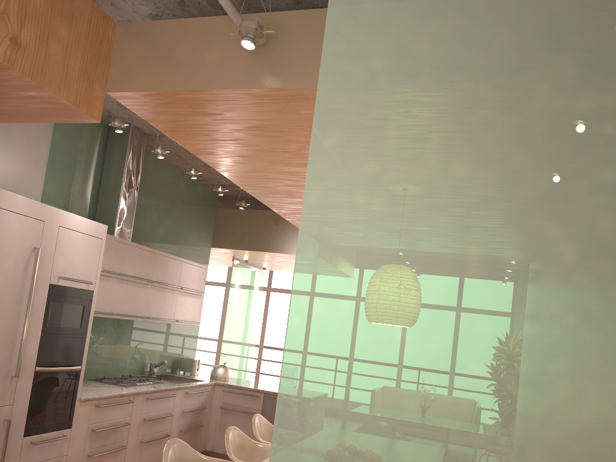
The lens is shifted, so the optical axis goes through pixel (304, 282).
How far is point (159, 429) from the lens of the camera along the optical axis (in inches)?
208

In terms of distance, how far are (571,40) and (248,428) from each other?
5.59 m

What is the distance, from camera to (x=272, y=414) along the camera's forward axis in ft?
20.0

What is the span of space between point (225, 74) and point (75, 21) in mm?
786

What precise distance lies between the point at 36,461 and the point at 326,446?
3358 mm

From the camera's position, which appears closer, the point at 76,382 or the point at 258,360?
the point at 76,382

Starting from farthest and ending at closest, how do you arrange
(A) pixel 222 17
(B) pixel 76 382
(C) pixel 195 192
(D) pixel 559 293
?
(C) pixel 195 192 > (B) pixel 76 382 > (A) pixel 222 17 > (D) pixel 559 293

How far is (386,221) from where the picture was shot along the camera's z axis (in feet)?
4.15

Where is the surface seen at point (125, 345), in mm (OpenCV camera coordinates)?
(-1948, 687, 5787)

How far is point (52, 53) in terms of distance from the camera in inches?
99.9

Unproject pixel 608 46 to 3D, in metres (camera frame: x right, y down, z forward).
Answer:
(0.67, -0.52, 1.16)

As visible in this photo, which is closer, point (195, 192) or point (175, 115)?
point (175, 115)

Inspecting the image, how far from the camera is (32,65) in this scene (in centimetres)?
244

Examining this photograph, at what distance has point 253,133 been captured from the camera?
10.7 ft

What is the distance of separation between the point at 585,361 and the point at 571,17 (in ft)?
2.52

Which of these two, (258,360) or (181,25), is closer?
(181,25)

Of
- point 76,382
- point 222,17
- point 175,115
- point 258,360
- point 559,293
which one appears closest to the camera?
point 559,293

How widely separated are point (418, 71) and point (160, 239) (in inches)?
209

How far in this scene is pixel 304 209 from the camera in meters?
1.33

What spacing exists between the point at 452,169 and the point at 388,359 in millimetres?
465

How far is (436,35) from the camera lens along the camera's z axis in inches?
50.6

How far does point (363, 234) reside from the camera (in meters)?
1.28

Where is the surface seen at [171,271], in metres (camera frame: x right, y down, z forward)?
(-1.46, -0.13, 5.81)
